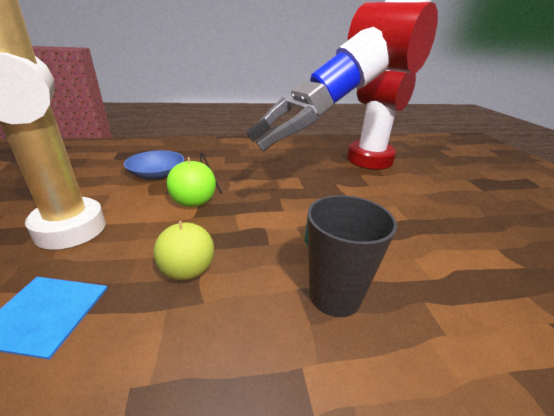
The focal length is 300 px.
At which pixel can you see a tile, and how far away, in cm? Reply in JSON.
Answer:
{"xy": [45, 315], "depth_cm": 30.2}

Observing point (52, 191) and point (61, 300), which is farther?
point (52, 191)

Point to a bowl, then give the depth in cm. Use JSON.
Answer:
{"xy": [153, 164], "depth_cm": 61.6}

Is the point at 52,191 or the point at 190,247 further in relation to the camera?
the point at 52,191

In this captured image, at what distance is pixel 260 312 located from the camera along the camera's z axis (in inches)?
12.65

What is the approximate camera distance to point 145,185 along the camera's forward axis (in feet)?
1.81

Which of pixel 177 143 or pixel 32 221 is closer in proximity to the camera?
pixel 32 221

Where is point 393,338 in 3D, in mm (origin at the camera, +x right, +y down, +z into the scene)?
(117, 131, 301)

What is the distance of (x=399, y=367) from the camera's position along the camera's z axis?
0.28m

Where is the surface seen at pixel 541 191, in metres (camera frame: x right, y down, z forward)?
(0.532, -0.033, 0.601)

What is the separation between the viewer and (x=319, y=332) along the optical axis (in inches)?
11.94

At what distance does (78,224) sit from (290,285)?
0.28 m

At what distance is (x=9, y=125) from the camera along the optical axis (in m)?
0.32

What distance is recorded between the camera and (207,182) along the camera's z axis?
1.531 ft

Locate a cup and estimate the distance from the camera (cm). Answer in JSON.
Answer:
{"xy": [344, 259], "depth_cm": 26.6}

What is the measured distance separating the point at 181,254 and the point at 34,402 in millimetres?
161

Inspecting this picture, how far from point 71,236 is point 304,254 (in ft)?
1.00

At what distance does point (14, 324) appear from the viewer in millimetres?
293

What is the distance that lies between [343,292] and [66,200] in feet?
1.17

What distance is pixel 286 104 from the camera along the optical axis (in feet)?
1.44
